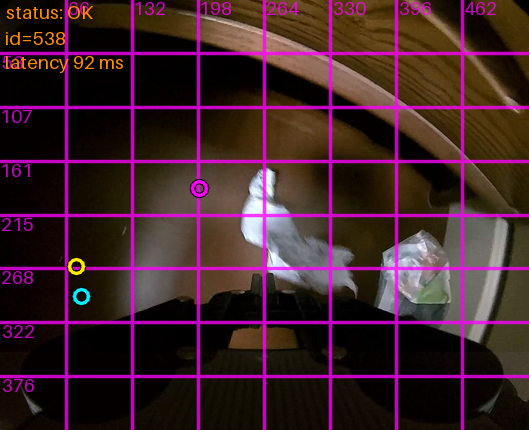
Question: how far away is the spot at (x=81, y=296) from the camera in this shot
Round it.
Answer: about 0.19 metres

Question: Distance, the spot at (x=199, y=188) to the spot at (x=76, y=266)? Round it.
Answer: about 0.15 metres

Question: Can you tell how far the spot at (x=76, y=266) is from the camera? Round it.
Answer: about 0.19 metres

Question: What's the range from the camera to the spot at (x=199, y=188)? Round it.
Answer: about 0.23 metres

